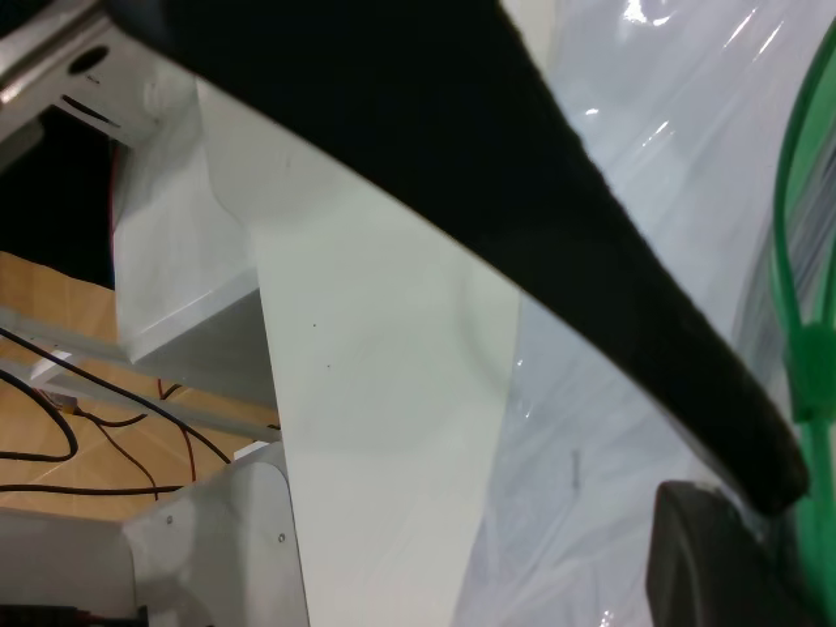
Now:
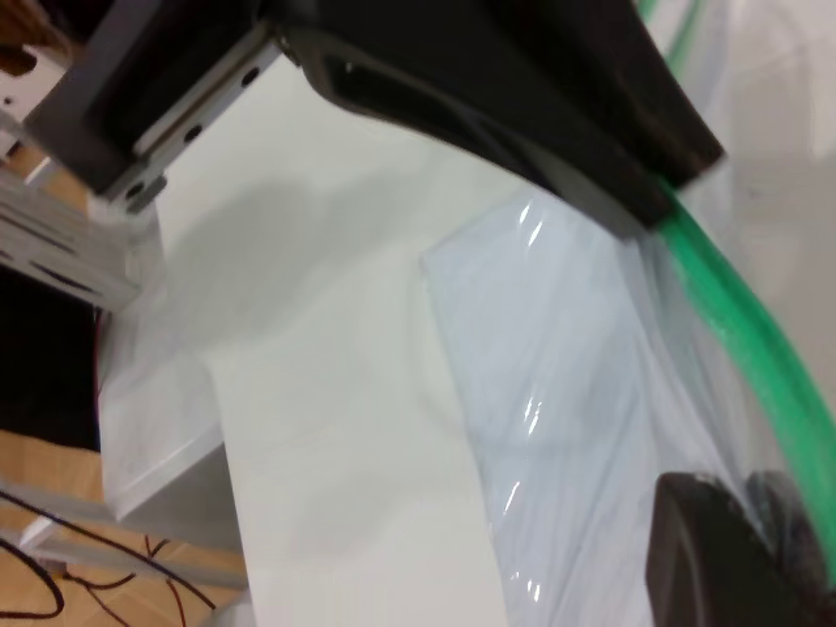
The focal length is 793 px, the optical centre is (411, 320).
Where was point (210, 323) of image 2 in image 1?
[257, 176]
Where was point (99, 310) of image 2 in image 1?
[116, 143]
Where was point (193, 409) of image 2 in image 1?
[215, 259]
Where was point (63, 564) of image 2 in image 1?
[73, 400]
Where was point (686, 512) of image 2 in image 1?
on the gripper
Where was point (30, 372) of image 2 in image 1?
[43, 202]
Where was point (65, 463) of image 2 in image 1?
[75, 295]
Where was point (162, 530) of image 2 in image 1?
[177, 375]
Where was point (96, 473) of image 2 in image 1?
[107, 310]
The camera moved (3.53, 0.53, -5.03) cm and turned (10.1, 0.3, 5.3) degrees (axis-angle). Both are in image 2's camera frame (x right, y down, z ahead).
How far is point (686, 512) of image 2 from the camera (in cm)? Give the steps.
In image 1: it moves with the camera, so can't triangulate
Depth ≈ 11.3 cm
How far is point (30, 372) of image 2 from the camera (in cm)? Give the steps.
In image 1: (43, 202)
Lens distortion: small
Without the rotation = (43, 202) rotated by (-10.1, -0.3, -5.3) degrees = (38, 377)
Parallax in x = 38 - 30 = 8 px, too small to triangulate
Depth ≈ 126.6 cm
